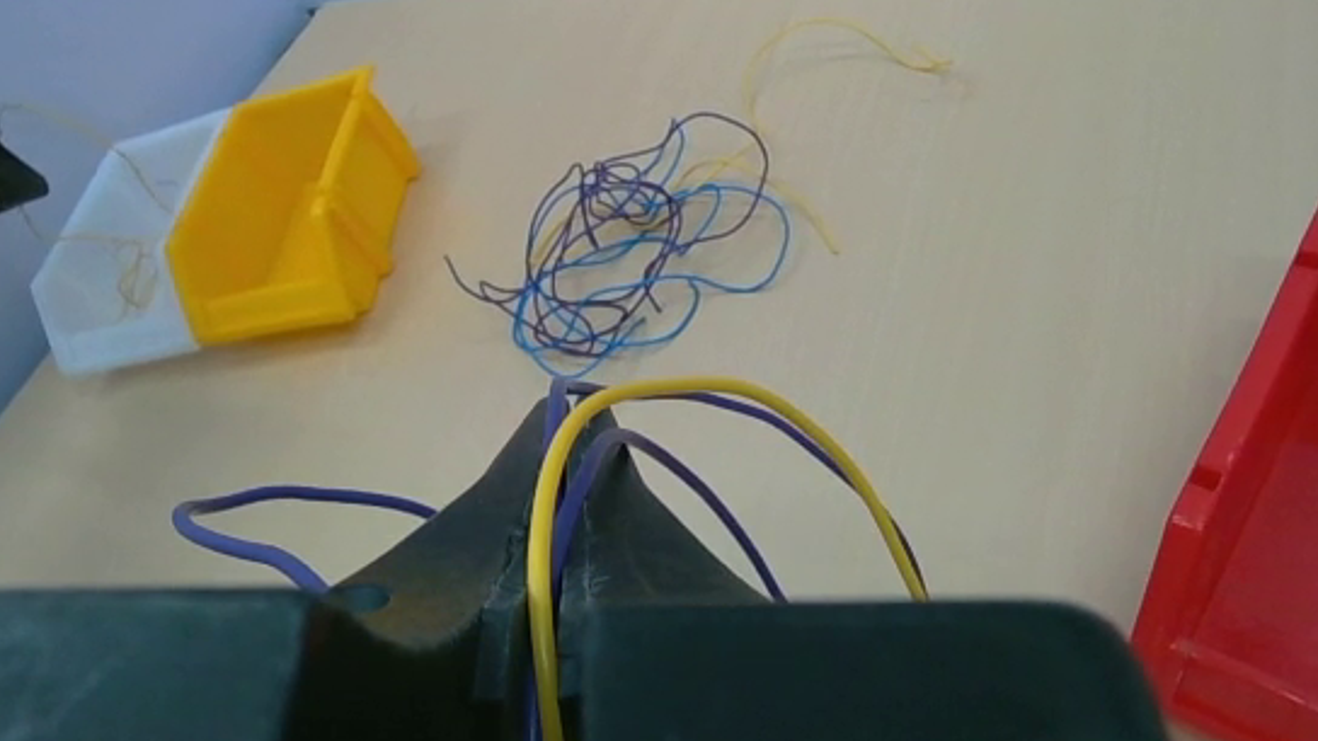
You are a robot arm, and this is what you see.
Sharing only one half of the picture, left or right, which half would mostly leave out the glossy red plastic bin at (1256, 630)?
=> Left.
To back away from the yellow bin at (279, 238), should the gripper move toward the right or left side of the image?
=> Right.
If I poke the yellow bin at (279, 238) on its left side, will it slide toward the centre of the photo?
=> Yes.
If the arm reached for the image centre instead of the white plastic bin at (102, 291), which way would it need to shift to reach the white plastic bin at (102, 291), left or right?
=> Left.
